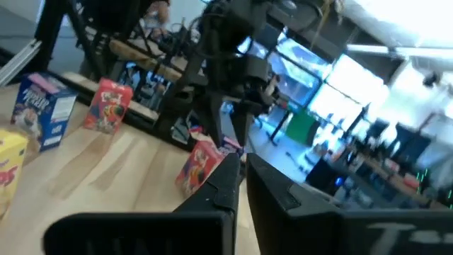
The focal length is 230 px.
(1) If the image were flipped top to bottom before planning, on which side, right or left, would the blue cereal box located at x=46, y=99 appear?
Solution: Left
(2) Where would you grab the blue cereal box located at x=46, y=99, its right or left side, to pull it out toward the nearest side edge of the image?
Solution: Left
